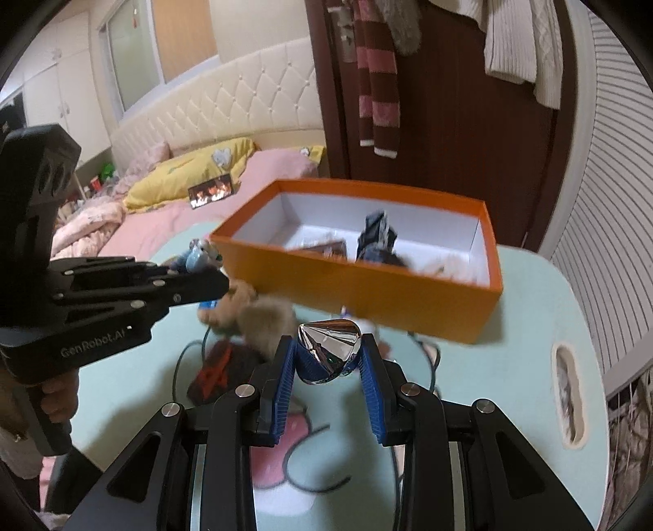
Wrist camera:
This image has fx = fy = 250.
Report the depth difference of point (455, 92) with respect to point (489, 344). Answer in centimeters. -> 30.8
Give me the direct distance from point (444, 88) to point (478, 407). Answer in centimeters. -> 75.8
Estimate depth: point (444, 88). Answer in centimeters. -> 48.6
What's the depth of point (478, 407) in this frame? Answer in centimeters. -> 6.1
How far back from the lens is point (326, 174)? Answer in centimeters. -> 83.7
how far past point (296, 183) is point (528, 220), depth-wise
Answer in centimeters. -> 34.1
